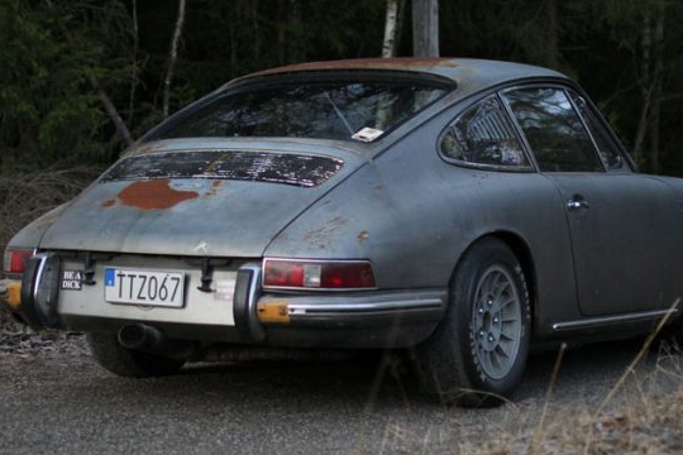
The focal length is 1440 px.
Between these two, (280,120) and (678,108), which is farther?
(678,108)

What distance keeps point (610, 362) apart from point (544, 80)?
159cm

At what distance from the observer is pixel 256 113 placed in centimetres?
680

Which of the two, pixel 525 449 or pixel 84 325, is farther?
pixel 84 325

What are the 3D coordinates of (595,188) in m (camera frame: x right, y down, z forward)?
(1.25, -0.19, 7.23)

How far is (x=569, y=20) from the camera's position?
19.1 m

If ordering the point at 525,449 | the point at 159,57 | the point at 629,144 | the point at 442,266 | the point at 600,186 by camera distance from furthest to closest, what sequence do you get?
the point at 629,144, the point at 159,57, the point at 600,186, the point at 442,266, the point at 525,449

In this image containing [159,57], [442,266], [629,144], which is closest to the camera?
[442,266]

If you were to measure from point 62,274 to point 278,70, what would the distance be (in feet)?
5.70

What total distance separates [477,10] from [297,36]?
373 centimetres

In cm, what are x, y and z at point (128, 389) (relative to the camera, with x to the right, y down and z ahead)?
(-102, 78, 680)

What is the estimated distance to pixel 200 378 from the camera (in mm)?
7107

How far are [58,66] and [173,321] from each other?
8132 millimetres

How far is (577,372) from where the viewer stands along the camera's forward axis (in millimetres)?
7513

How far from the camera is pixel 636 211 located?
7.49 meters

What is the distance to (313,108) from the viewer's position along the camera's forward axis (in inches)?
263

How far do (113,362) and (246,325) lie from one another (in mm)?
1601

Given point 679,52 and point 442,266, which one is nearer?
point 442,266

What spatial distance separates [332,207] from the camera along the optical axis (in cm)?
580

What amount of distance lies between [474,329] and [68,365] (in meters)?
2.54

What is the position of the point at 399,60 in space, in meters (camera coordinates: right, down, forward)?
(0.28, -0.83, 7.20)

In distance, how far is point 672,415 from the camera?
5.49 meters

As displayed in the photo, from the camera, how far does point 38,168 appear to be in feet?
42.1
